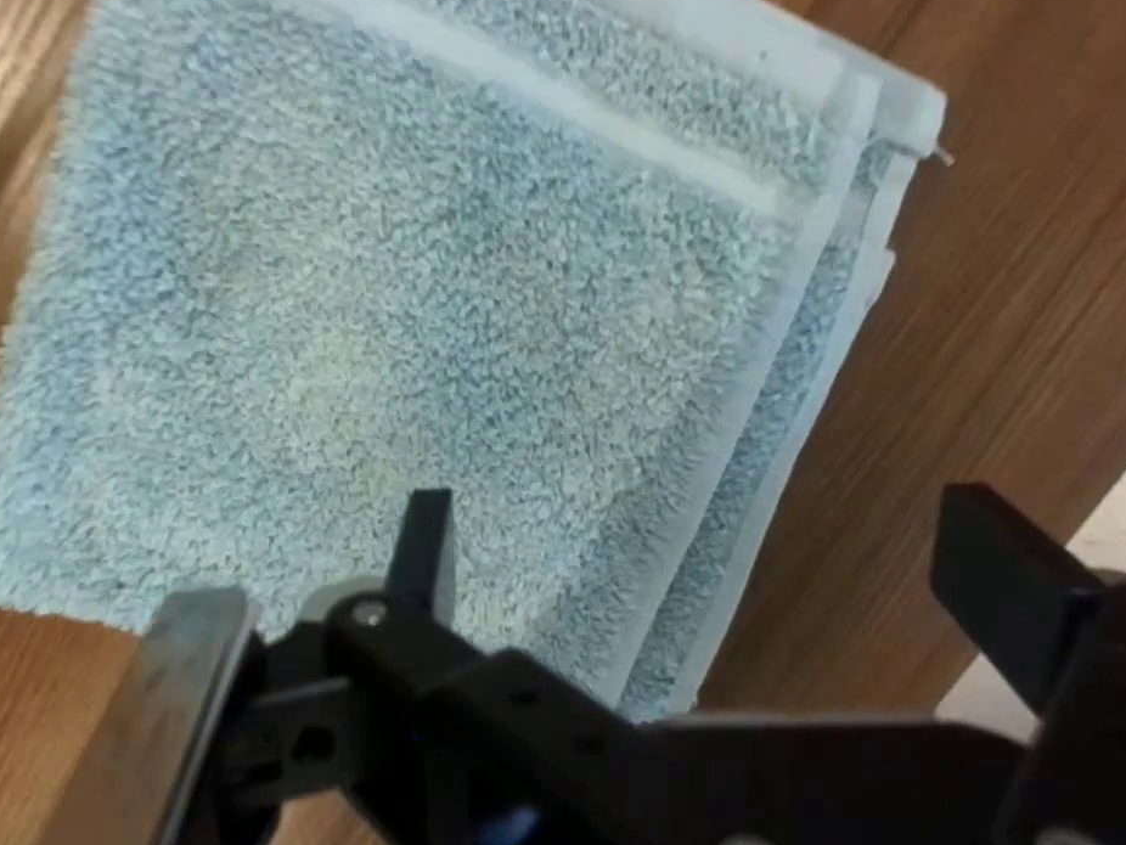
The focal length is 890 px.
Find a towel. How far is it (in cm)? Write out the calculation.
Position in the image: (455, 297)
Edge pixels: (35, 238), (833, 376)
Apparent size = √((833 - 35)² + (376 - 238)²) = 810 px
Actual size ≈ 18.3 cm
Distance = focal length · actual size / apparent size = 890 · 18.3 / 810 = 20.1 cm
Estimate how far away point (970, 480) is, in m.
0.253
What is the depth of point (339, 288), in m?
0.195
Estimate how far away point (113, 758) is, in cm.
8.7
